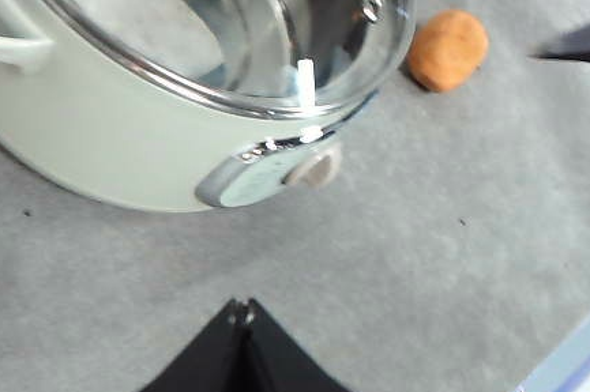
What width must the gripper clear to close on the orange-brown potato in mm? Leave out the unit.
72
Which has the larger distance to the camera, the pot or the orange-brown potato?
orange-brown potato
